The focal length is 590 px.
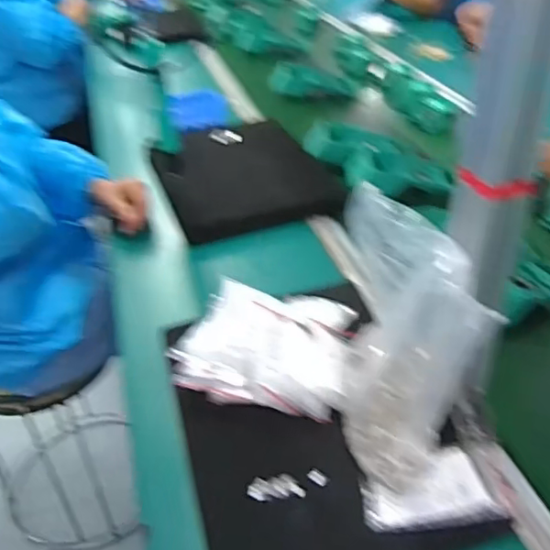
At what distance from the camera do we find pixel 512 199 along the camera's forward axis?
17.48 inches

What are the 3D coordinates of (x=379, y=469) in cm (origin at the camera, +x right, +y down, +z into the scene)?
(9.2, 17.1, 51.6)

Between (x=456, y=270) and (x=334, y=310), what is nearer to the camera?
(x=456, y=270)

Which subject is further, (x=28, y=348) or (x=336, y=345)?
(x=28, y=348)

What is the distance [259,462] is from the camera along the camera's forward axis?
1.774 feet

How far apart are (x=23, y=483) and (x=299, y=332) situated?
3.488 feet

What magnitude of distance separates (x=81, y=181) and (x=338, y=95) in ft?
2.094

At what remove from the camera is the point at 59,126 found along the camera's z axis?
159.8 centimetres

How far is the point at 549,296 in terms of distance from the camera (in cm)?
69.4

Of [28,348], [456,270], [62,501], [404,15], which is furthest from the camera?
[404,15]

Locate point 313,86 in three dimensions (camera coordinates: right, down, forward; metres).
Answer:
(0.086, -0.425, 1.326)

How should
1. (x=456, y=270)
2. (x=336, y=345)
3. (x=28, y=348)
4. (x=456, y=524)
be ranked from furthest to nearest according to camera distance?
(x=28, y=348)
(x=336, y=345)
(x=456, y=524)
(x=456, y=270)

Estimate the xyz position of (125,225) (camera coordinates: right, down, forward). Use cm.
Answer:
(-22.4, -7.3, 87.6)

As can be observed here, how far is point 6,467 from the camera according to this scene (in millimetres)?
1341

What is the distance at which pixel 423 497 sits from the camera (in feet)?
1.644

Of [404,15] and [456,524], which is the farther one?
[404,15]

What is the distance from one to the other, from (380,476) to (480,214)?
0.786ft

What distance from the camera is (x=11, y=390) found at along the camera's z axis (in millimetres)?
1004

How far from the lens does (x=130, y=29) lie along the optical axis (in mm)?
1866

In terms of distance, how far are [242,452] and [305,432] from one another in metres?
0.062

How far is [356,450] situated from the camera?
1.756 feet

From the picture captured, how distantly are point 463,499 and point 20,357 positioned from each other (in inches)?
27.08

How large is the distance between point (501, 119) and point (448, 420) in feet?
0.922
